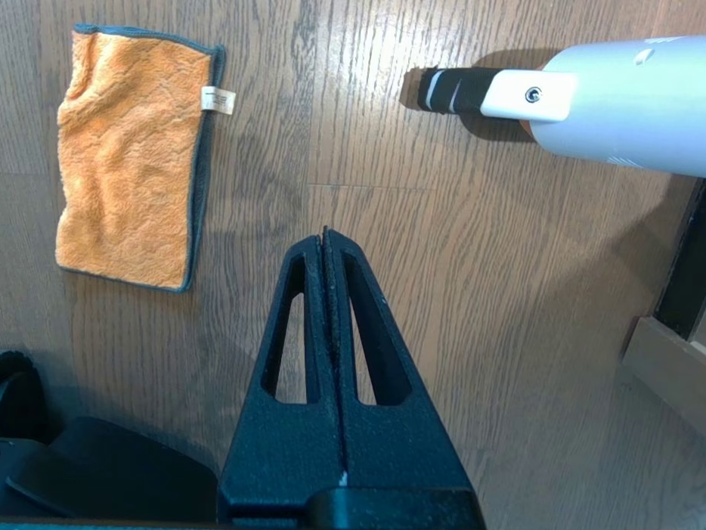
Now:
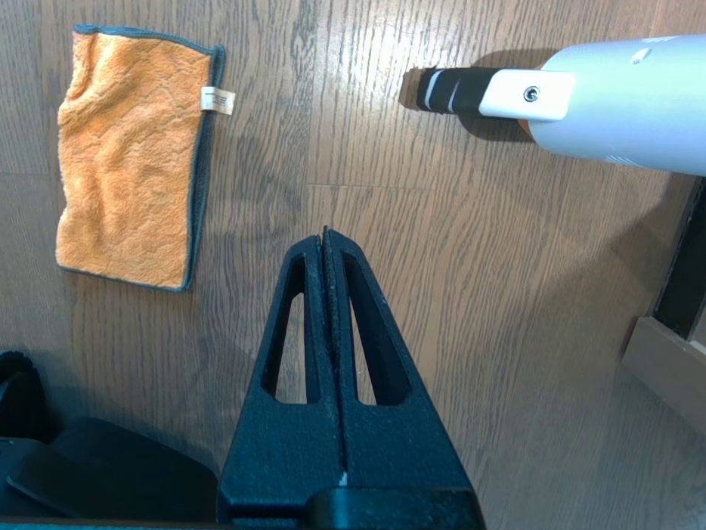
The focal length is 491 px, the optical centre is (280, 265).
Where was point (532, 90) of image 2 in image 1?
[534, 91]
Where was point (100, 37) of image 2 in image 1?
[99, 36]
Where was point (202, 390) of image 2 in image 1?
[203, 390]
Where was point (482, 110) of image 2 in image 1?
[484, 110]
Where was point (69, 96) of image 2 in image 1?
[69, 96]
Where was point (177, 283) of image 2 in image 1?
[177, 284]
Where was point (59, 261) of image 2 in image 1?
[58, 261]
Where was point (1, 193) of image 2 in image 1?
[1, 193]
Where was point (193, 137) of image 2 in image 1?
[194, 137]
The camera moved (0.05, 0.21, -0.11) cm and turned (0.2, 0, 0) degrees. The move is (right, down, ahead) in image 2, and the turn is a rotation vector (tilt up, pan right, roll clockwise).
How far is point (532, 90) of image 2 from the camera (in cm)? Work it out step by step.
Same point in image 1: (534, 91)
Lens distortion: small
Corrected for the turn = (534, 91) rotated by (-0.2, 0, 0) degrees = (534, 93)
Parallax in y = 93 − 90 = 3 px, too small to triangulate
Depth by eye ≈ 32.7 cm
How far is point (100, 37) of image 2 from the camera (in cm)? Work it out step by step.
Same point in image 1: (99, 36)
Lens distortion: small
Corrected for the turn = (99, 36) rotated by (-0.2, 0, 0) degrees = (99, 38)
Parallax in x = 99 − 100 = -1 px, too small to triangulate
Depth by eye ≈ 42.3 cm
